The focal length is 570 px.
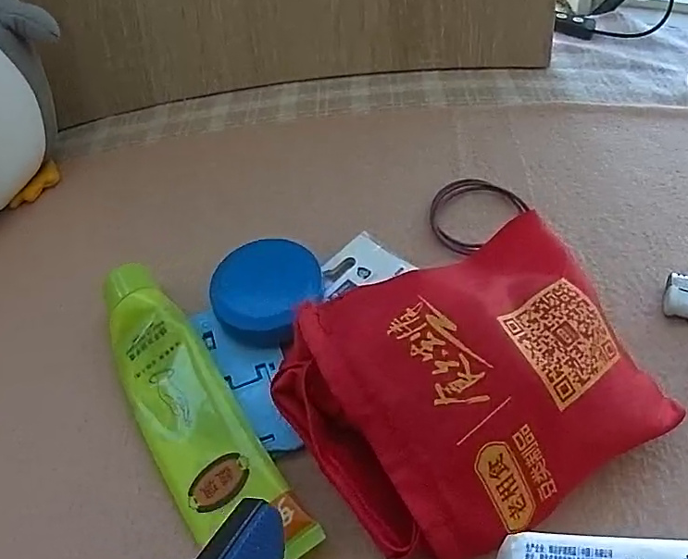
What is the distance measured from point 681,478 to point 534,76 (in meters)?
0.292

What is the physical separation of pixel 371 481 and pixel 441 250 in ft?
0.412

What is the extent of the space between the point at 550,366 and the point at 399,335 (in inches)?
1.92

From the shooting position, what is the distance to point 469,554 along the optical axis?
167mm

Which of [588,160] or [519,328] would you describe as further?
[588,160]

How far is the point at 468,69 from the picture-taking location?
0.381m

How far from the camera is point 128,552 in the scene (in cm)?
19.8

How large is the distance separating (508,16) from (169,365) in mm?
305

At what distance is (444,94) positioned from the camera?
1.190 ft

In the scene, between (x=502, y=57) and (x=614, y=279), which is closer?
(x=614, y=279)

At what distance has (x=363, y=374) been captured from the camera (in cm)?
17.8

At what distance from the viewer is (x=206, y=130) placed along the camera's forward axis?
372 millimetres

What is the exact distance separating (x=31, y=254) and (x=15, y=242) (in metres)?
0.025

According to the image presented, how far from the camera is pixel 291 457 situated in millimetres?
215

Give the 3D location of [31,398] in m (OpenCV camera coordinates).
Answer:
(-0.161, 0.052, 0.253)

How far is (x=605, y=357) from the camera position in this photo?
174 millimetres

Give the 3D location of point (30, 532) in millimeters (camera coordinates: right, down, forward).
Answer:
(-147, 102, 208)

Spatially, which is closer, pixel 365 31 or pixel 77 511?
pixel 77 511

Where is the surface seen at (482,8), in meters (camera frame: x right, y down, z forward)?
(0.083, -0.186, 0.350)

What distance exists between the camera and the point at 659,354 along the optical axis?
0.216 m

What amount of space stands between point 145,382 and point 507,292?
15.3 centimetres

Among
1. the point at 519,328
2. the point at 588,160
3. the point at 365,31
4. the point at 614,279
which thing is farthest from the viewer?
the point at 365,31

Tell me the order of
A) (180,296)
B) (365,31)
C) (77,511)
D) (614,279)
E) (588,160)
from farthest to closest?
(365,31) → (588,160) → (180,296) → (614,279) → (77,511)
